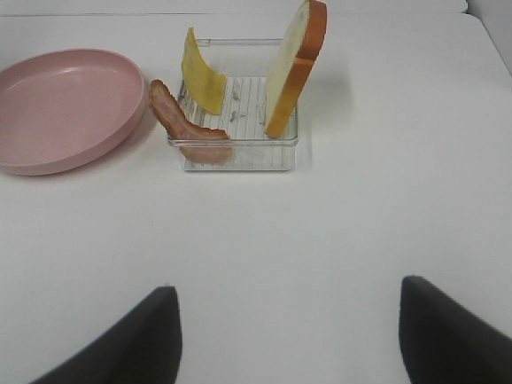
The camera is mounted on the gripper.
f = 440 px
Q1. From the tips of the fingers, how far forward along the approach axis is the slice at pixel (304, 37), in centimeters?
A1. Close to 32.3 centimeters.

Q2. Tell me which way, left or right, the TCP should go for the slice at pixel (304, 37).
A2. That's right.

